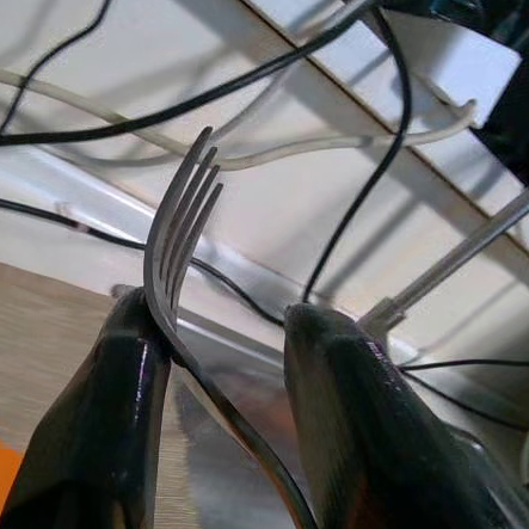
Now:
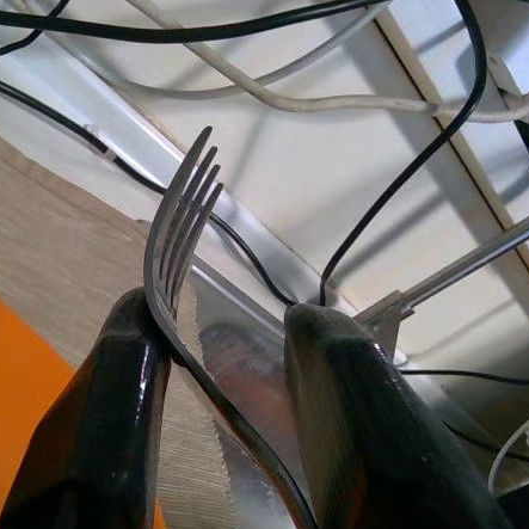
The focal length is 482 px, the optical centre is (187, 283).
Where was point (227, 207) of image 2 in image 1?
[206, 248]
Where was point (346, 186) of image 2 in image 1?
[318, 208]
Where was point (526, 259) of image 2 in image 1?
[518, 242]
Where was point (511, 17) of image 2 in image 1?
[434, 37]
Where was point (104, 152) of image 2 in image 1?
[76, 227]
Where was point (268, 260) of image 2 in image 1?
[253, 289]
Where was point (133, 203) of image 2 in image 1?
[110, 269]
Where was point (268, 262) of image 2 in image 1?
[254, 290]
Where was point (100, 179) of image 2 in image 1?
[76, 255]
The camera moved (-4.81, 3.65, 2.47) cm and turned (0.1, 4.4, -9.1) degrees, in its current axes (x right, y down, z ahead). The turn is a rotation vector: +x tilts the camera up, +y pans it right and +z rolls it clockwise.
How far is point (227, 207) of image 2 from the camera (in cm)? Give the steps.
Same point in image 1: (206, 248)
Lens distortion: small
Without the rotation = (206, 248) rotated by (-0.1, -4.4, 9.1) degrees = (174, 249)
Parallax in x = 174 - 227 = -53 px
Pixels from centre = 174 - 187 = -13 px
Depth = (focal length · move right - pixels from centre · move ahead) / parallax = (482 · (-4.81) - (-13) · 2.47) / (-53) = (-2318.42 - (-32.11)) / (-53) = -2286.31 / (-53) = 43.1 cm
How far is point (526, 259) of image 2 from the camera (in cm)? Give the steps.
Same point in image 1: (518, 242)
Lens distortion: small
Without the rotation = (518, 242) rotated by (-0.1, -4.4, 9.1) degrees = (468, 292)
Parallax in x = 468 - 526 = -58 px
Pixels from centre = 468 - 187 = 281 px
Depth = (focal length · move right - pixels from centre · move ahead) / parallax = (482 · (-4.81) - 281 · 2.47) / (-58) = (-2318.42 - 694.07) / (-58) = -3012.49 / (-58) = 51.9 cm
